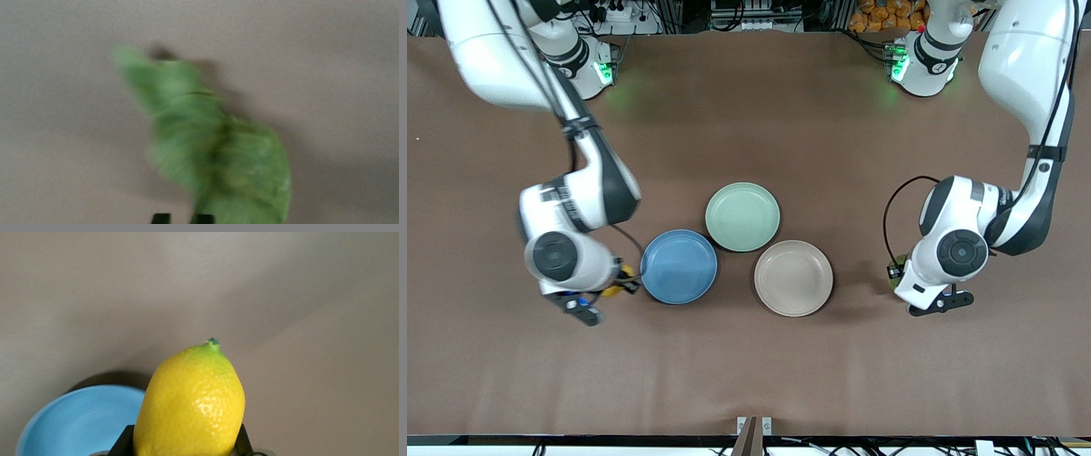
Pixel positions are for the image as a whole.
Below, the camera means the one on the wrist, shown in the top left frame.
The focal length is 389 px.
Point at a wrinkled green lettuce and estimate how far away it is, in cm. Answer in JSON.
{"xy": [218, 159], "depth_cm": 22.5}
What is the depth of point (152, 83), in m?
0.244
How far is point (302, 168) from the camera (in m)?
0.253
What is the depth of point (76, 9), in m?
0.252
